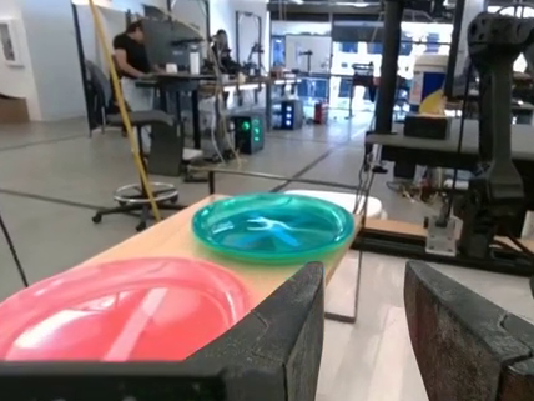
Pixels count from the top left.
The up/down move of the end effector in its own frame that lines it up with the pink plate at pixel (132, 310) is 0.093 m down.
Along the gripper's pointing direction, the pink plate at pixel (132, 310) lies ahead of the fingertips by 0.131 m.
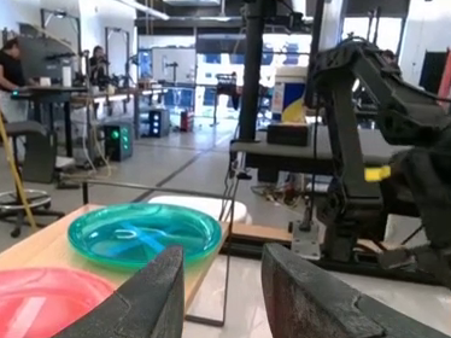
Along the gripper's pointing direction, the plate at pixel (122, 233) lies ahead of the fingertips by 0.289 m.
